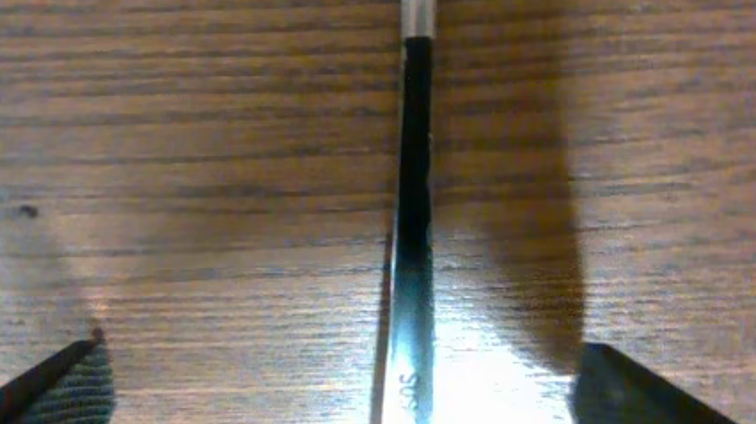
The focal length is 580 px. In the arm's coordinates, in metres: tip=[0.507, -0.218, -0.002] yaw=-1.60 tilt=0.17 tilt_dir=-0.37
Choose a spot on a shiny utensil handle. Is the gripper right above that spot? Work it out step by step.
Shiny utensil handle: pixel (405, 412)
Where the gripper would land: (333, 357)
Offset right in the image ≈ 0.013 m
Offset up in the image ≈ -0.012 m
Image right, in the arm's axes = (cos(yaw), sin(yaw)) = (cos(-1.60), sin(-1.60)) = (-0.029, -1.000)
Image up, in the arm's axes = (-sin(yaw), cos(yaw)) = (1.000, -0.029)
Move = offset right × image right + offset up × image up = 0.013 × (-0.029, -1.000) + (-0.012) × (1.000, -0.029) = (-0.012, -0.013) m
New position = tip + move = (0.507, -0.218) + (-0.012, -0.013) = (0.495, -0.231) m
Length of the move = √((-0.012)² + (-0.013)²) = 0.018 m
Lined up (within 0.02 m)? 0.018 < 0.02, so yes
